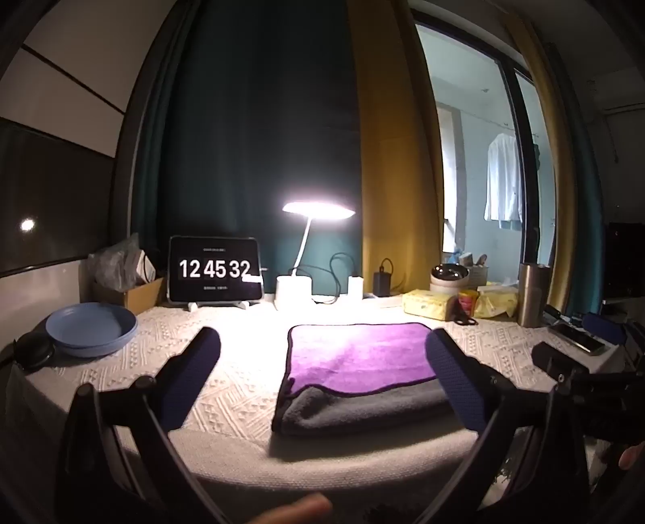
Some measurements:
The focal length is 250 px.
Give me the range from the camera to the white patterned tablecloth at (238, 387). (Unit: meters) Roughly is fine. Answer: It's 0.27 meters away.
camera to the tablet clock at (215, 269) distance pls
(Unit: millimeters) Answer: Maybe 590 millimeters.
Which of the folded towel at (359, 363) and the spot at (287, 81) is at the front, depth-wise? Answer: The folded towel at (359, 363) is in front.
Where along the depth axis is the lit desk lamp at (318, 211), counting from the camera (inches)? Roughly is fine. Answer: Around 21 inches.
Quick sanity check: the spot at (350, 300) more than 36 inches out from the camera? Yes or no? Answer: No
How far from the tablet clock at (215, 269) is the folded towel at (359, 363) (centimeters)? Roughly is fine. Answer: Best guess: 43 centimeters.
